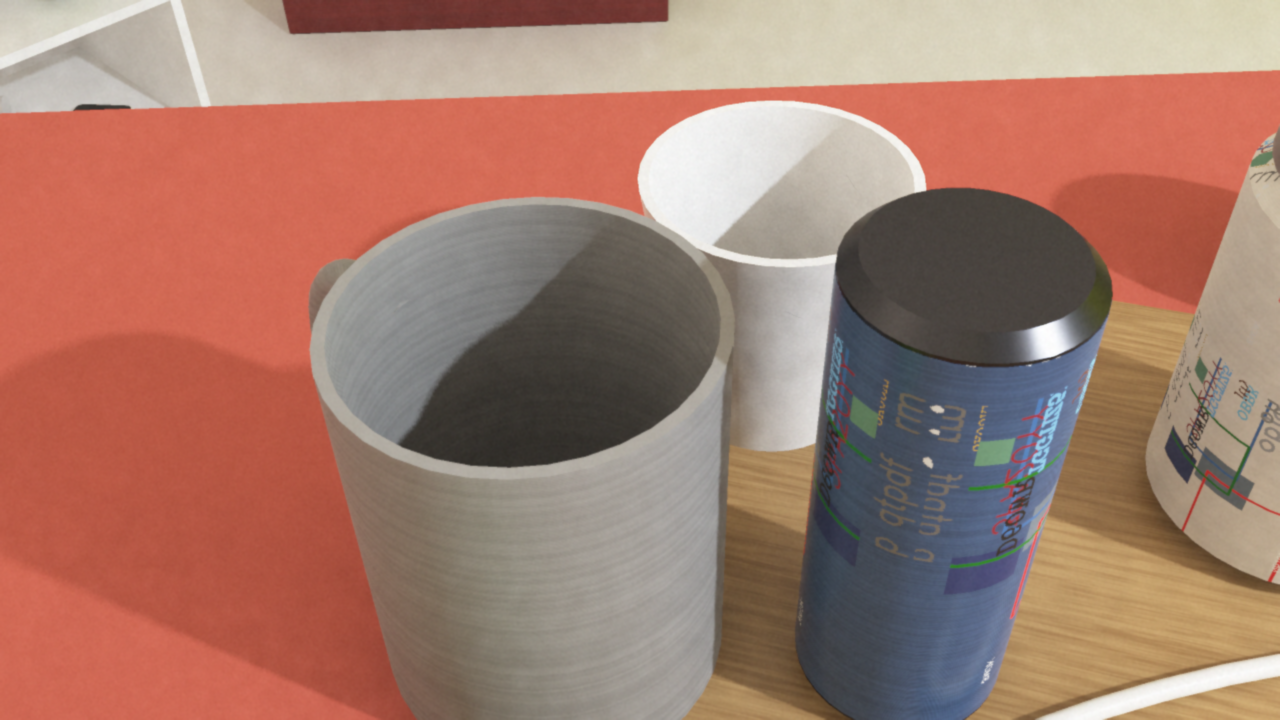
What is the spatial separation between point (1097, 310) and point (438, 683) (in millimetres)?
169

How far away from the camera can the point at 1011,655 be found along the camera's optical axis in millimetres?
336

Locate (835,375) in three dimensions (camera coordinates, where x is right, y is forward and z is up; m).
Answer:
(0.040, 0.259, -0.003)

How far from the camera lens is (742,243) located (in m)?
0.41

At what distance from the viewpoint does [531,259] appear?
31.5 centimetres

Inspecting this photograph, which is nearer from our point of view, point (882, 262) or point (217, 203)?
point (882, 262)

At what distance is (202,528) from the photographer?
1.226ft

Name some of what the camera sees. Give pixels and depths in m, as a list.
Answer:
- cup (774, 210): 0.402 m
- mug (525, 385): 0.344 m

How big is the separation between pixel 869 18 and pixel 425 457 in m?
2.21

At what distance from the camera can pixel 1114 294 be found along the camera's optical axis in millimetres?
443

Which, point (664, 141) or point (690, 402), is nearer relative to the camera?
point (690, 402)

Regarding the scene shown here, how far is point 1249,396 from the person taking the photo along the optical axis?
1.047ft

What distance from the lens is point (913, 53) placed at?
7.286ft

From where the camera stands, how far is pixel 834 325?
10.02 inches

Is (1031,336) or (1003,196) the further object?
(1003,196)

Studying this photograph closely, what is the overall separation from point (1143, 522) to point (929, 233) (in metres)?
0.16

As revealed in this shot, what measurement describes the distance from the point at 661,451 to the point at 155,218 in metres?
0.31

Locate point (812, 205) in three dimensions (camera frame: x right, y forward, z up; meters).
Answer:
(0.054, 0.398, 0.048)
